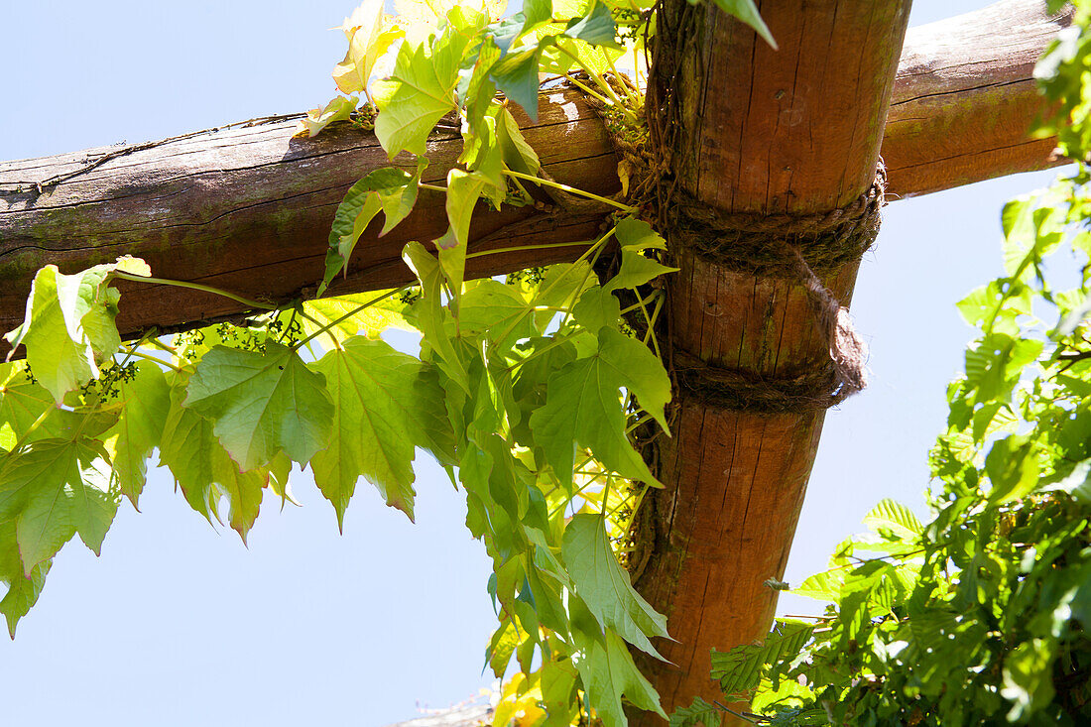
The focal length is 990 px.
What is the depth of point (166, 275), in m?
0.682
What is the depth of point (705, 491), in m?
0.786
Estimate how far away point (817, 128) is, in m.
0.552
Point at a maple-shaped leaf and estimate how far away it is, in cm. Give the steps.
Pixel: (374, 422)
Edge pixels: (339, 527), (381, 340)
Size in the image = √((381 − 339)² + (527 − 340)²) = 192 px
Physical size ≈ 13.7 cm
Distance = focal length × physical size / size in the image = 990 × 13.7 / 192 = 70.6 cm
